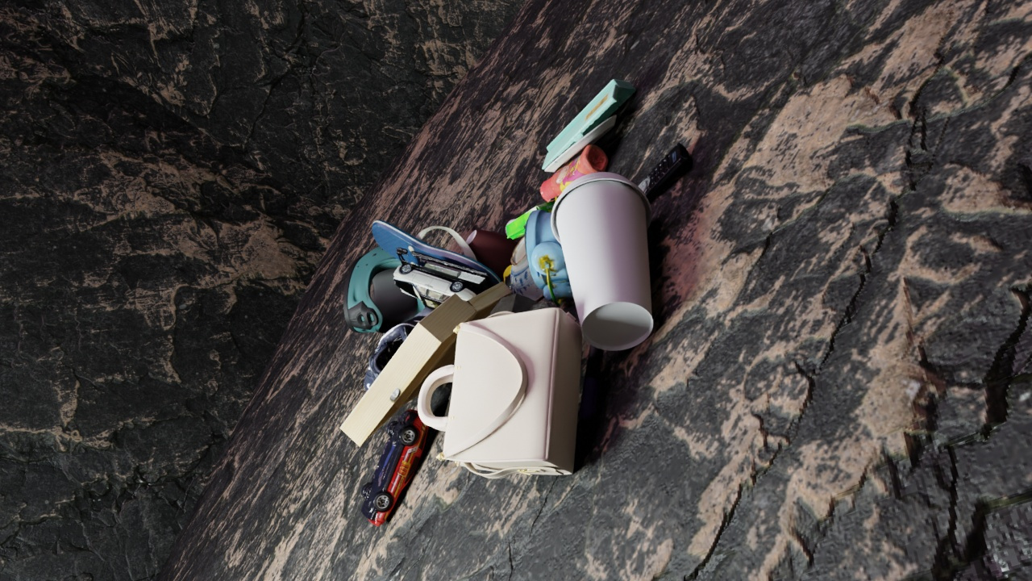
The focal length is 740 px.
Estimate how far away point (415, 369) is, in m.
1.14
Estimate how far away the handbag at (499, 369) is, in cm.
99.6
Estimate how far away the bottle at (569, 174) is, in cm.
127.8
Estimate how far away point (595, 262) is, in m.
0.85
